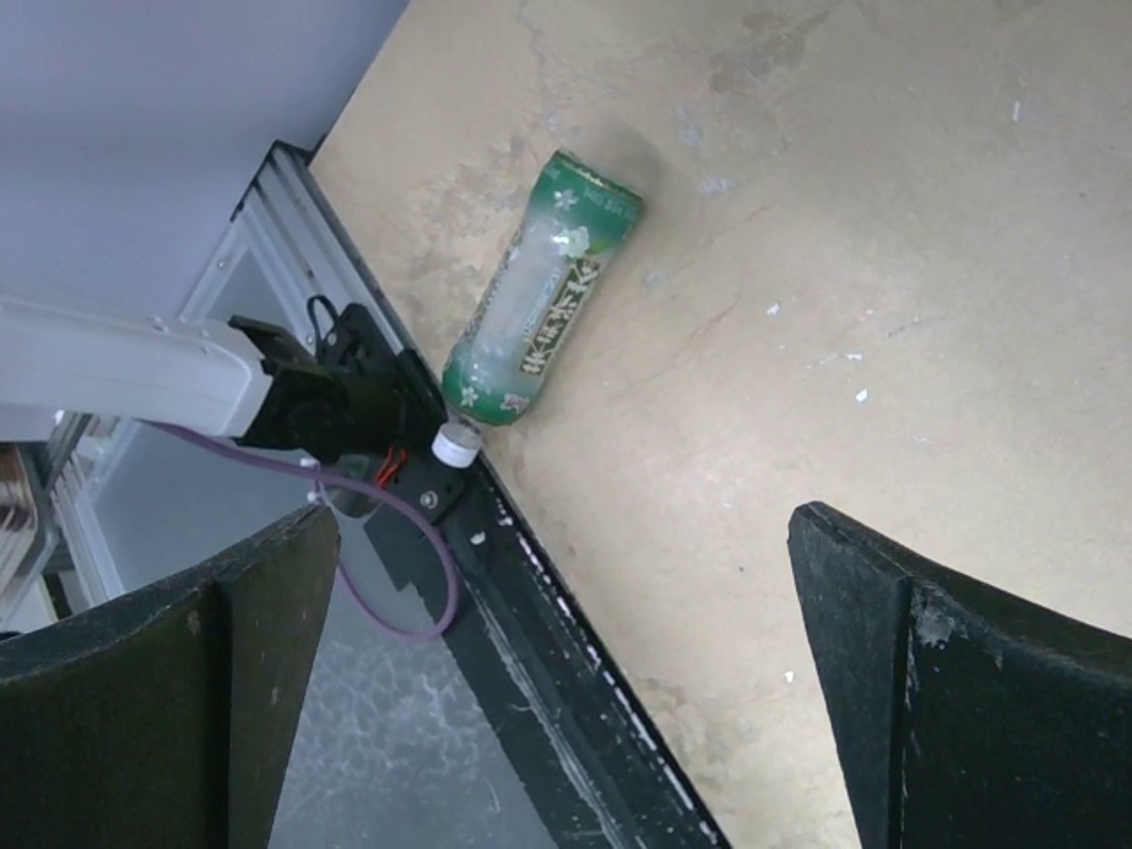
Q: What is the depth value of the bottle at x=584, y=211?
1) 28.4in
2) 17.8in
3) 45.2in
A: 2)
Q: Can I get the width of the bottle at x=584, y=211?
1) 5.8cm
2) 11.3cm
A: 1)
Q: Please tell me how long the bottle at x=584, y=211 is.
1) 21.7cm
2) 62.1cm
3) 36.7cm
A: 1)
